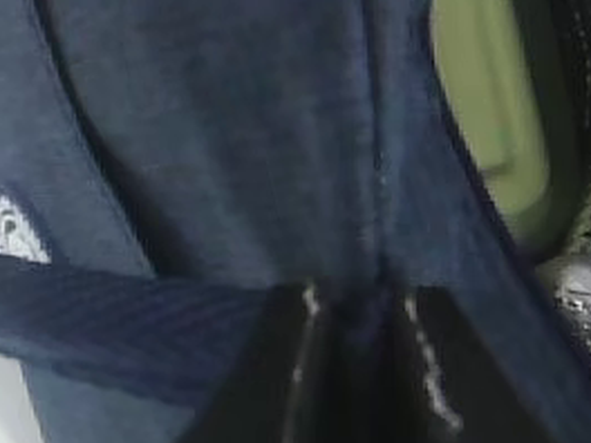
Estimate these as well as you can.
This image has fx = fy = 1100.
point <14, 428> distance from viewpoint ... 29.6 centimetres
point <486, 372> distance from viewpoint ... 9.8 centimetres
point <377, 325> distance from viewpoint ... 11.1 centimetres
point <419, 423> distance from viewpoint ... 9.2 centimetres
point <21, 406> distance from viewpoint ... 29.6 centimetres
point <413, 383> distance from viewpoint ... 9.7 centimetres
